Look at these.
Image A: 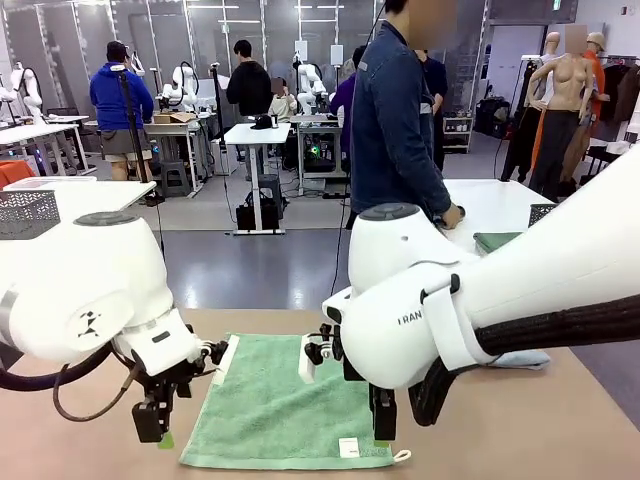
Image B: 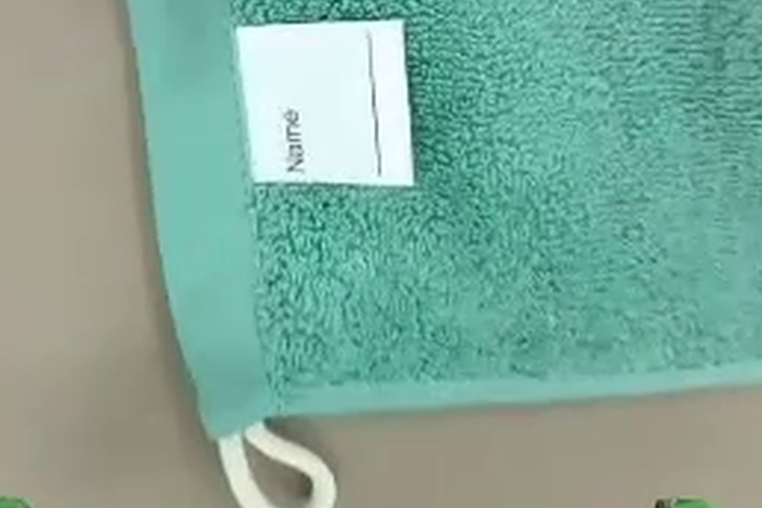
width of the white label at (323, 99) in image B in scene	3.1 cm
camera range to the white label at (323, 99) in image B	19.8 cm
